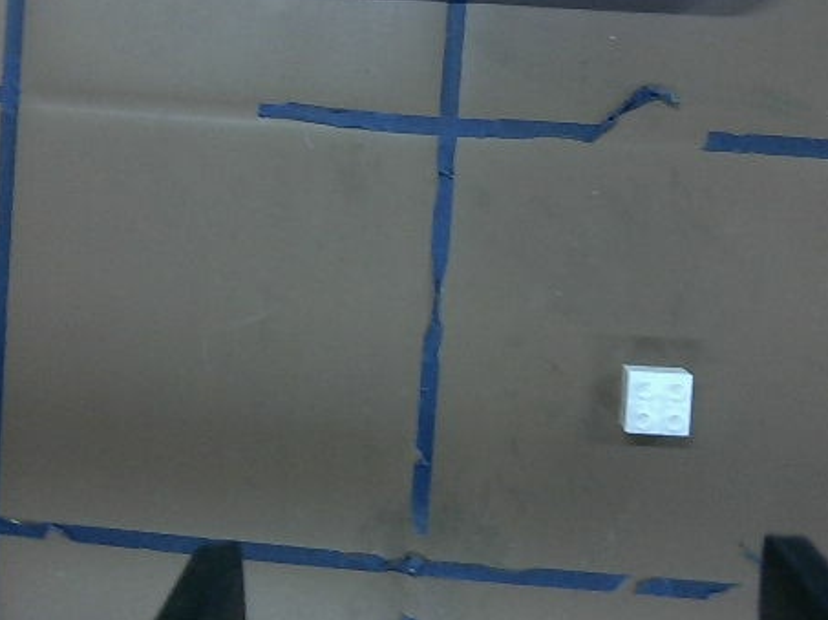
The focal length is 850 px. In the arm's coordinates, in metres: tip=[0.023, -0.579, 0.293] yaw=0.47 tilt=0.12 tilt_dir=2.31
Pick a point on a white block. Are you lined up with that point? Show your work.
White block: at (657, 392)
Going straight down, the gripper lands at: (478, 364)
Error right in the image ≈ 0.089 m
Error up in the image ≈ -0.013 m
Image right, in the arm's axes = (cos(yaw), sin(yaw)) = (cos(0.47), sin(0.47)) = (0.892, 0.453)
Image up, in the arm's axes = (-sin(yaw), cos(yaw)) = (-0.453, 0.892)
Move = error right · image right + error up · image up = 0.089 · (0.892, 0.453) + (-0.013) · (-0.453, 0.892) = (0.085, 0.029) m
Goal = tip + move = (0.023, -0.579) + (0.085, 0.029) = (0.108, -0.550) m
Distance to move = √(0.085² + 0.029²) = 0.090 m
Lined up (within 0.02 m)? 0.090 ≥ 0.02, so no
